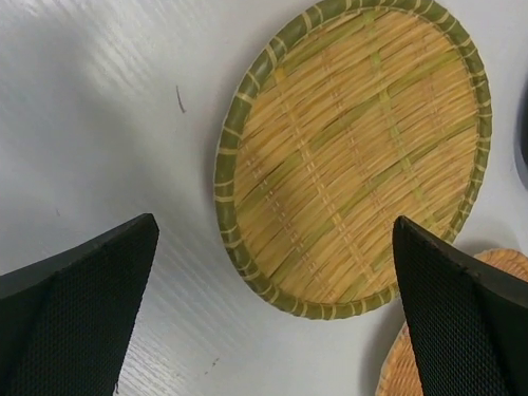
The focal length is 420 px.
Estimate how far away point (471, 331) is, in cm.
8.3
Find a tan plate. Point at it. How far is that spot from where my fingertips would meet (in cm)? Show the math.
Where the fingertips would meet: at (271, 222), depth ≈ 14.9 cm
Tan plate: at (357, 127), depth ≈ 22.3 cm
Ahead = object depth - fingertip depth = 22.3 - 14.9 = 7.4 cm
Right of the fingertips ≈ 4.3 cm
Down from the fingertips ≈ -4.3 cm
Distance = sqrt(ahead^2 + right^2 + down^2) = sqrt(7.4^2 + 4.3^2 + (-4.3)^2) = 9.6 cm
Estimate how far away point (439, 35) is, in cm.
22.2
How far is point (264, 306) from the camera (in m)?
0.235
